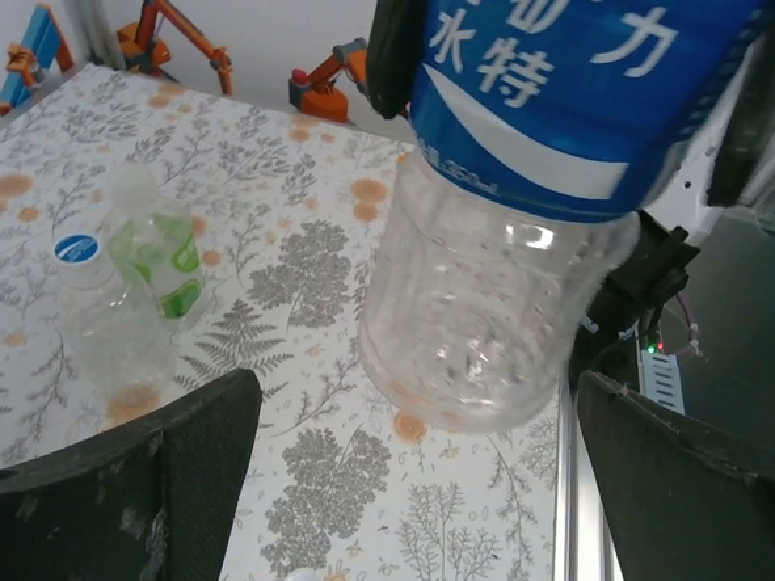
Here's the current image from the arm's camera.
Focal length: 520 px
As the camera sees it, on which side, left or right, is the blue-labelled bottle at (557,110) free to be touched without a sideways swipe also catching the small white round plastic cap at (133,186)?
[1] right
[2] left
[1] right
If the small white round plastic cap at (133,186) and the blue-labelled bottle at (557,110) swapped places, which way would the blue-labelled bottle at (557,110) have to move across the image, right or left?
[1] left
[2] right
[1] left
